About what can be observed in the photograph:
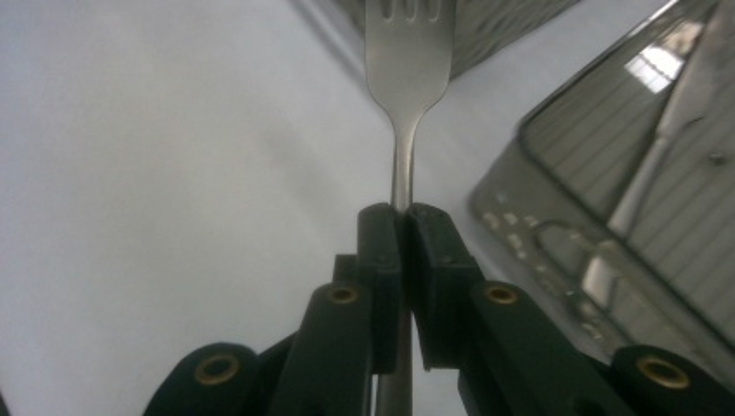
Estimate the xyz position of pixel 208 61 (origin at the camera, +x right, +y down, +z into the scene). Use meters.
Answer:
(-0.096, -0.090, 0.229)

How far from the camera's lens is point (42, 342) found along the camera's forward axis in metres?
0.18

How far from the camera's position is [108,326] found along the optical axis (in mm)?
186

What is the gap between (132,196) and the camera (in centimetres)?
20.4

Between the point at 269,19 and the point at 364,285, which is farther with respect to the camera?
the point at 269,19

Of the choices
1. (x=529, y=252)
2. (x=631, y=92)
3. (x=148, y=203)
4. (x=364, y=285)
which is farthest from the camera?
(x=631, y=92)

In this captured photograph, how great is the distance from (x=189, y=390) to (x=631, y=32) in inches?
11.89

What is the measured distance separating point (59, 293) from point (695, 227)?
337mm

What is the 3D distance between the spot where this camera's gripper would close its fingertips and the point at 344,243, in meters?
0.09

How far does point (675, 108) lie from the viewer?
0.731 feet

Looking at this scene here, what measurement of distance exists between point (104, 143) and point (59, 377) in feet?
0.40

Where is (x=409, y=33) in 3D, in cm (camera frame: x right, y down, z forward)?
(1.1, -4.6, 9.8)

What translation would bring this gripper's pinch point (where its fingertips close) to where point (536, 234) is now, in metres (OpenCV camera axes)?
(0.065, 0.005, 0.052)

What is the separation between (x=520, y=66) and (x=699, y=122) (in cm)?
10.8

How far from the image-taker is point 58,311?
187mm

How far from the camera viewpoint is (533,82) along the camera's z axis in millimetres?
228

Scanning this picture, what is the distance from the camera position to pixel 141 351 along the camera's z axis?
0.18m

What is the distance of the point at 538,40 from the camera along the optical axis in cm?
23.6

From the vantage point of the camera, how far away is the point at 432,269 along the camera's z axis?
0.232 feet

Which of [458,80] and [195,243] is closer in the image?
[195,243]

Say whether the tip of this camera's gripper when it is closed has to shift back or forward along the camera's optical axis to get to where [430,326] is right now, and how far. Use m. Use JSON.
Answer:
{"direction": "back", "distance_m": 0.040}

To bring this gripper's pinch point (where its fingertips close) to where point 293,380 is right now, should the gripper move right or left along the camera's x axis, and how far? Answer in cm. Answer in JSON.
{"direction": "left", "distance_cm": 1.8}

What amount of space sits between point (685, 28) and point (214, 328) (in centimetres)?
33.4

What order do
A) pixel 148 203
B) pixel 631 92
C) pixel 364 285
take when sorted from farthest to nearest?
pixel 631 92 > pixel 148 203 > pixel 364 285

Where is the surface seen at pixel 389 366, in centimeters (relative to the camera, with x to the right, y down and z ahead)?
(0.4, 3.0, 7.2)

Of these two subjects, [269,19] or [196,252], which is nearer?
[196,252]

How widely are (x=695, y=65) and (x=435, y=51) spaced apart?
23.4 cm
